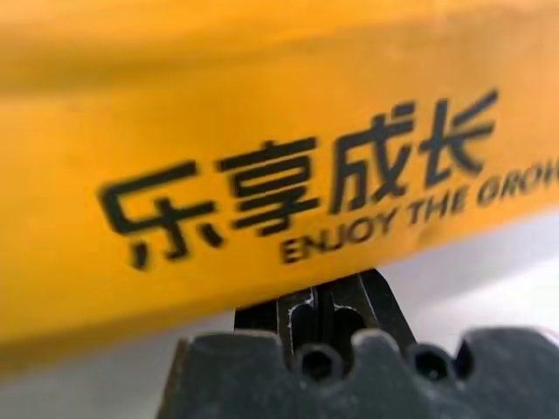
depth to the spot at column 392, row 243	67 millimetres
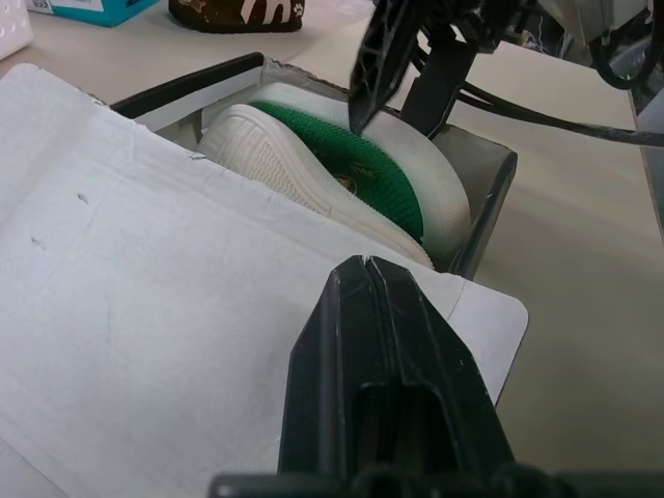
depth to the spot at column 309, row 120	195 millimetres
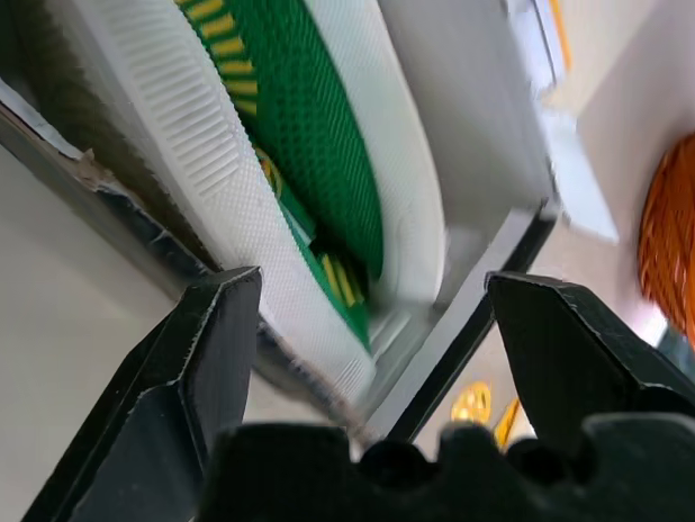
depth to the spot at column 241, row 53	105 millimetres
